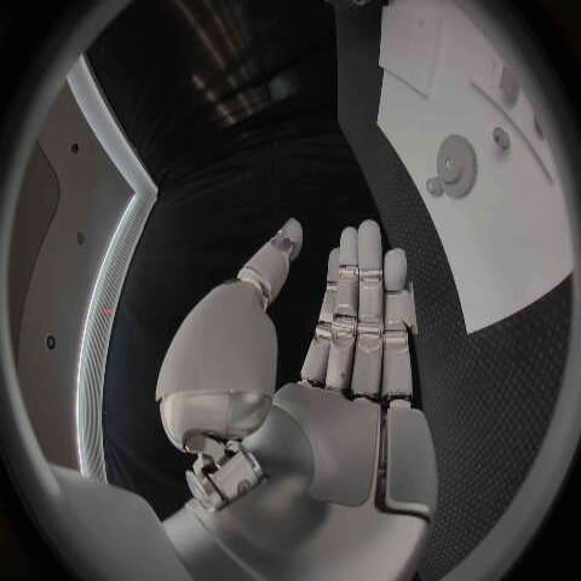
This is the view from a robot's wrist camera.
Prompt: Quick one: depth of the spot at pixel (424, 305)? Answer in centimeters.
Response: 23.9 centimeters.

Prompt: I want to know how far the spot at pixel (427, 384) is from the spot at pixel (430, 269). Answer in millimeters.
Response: 169 millimeters.

